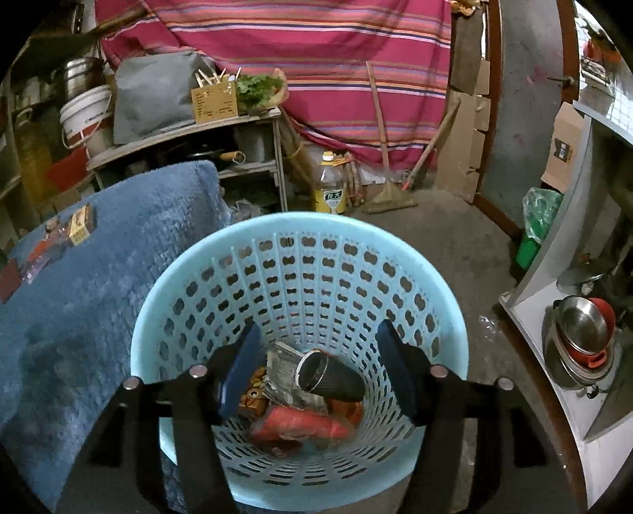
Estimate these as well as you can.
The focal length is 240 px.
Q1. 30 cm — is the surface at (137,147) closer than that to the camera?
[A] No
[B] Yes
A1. A

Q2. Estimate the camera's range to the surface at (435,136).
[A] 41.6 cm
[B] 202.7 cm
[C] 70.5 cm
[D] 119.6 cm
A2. D

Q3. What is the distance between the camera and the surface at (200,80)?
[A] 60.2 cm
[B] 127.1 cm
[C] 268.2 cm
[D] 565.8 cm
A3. A

